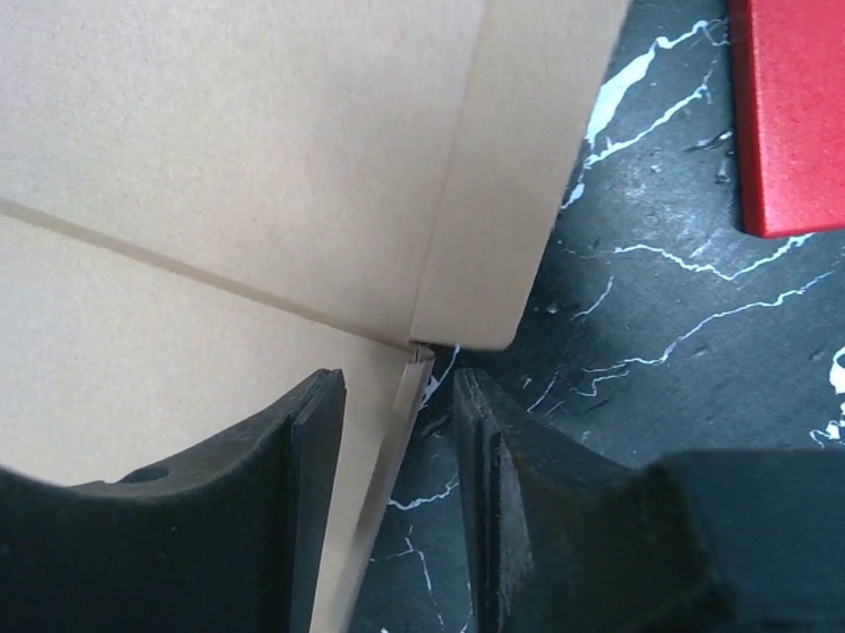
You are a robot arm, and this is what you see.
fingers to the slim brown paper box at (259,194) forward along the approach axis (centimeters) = 5.1
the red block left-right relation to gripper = right
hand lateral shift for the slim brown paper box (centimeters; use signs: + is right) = -4.2
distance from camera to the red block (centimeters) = 11.8
